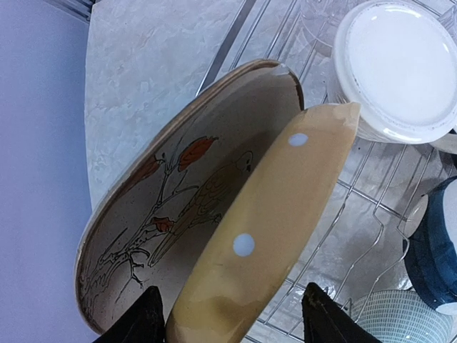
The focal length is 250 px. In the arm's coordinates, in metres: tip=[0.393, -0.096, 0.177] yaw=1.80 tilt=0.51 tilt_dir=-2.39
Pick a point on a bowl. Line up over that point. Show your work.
Bowl: pixel (395, 316)
Where the gripper would land: (232, 296)
Offset right in the image ≈ 0.108 m
Offset up in the image ≈ -0.064 m
Image right, in the arm's axes = (cos(yaw), sin(yaw)) = (cos(1.80), sin(1.80)) = (-0.227, 0.974)
Image up, in the arm's axes = (-sin(yaw), cos(yaw)) = (-0.974, -0.227)
Move = offset right × image right + offset up × image up = 0.108 × (-0.227, 0.974) + (-0.064) × (-0.974, -0.227) = (0.038, 0.120) m
Goal = tip + move = (0.393, -0.096) + (0.038, 0.120) = (0.431, 0.024) m
Distance to move = √(0.038² + 0.120²) = 0.126 m
Already lined up (within 0.02 m)? 0.126 ≥ 0.02, so no
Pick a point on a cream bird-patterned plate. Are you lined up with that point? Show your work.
Cream bird-patterned plate: pixel (148, 232)
Where the gripper would land: (232, 296)
Offset right in the image ≈ -0.050 m
Offset up in the image ≈ 0.019 m
Image right, in the arm's axes = (cos(yaw), sin(yaw)) = (cos(1.80), sin(1.80)) = (-0.227, 0.974)
Image up, in the arm's axes = (-sin(yaw), cos(yaw)) = (-0.974, -0.227)
Move = offset right × image right + offset up × image up = -0.050 × (-0.227, 0.974) + 0.019 × (-0.974, -0.227) = (-0.007, -0.053) m
Goal = tip + move = (0.393, -0.096) + (-0.007, -0.053) = (0.386, -0.149) m
Distance to move = √((-0.007)² + (-0.053)²) = 0.053 m
Lined up (within 0.02 m)? 0.053 ≥ 0.02, so no
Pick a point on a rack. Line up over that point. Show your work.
Rack: pixel (384, 178)
Where the gripper would land: (232, 296)
Offset right in the image ≈ 0.116 m
Offset up in the image ≈ 0.039 m
Image right, in the arm's axes = (cos(yaw), sin(yaw)) = (cos(1.80), sin(1.80)) = (-0.227, 0.974)
Image up, in the arm's axes = (-sin(yaw), cos(yaw)) = (-0.974, -0.227)
Move = offset right × image right + offset up × image up = 0.116 × (-0.227, 0.974) + 0.039 × (-0.974, -0.227) = (-0.064, 0.104) m
Goal = tip + move = (0.393, -0.096) + (-0.064, 0.104) = (0.329, 0.008) m
Distance to move = √((-0.064)² + 0.104²) = 0.122 m
Already lined up (within 0.02 m)? 0.122 ≥ 0.02, so no
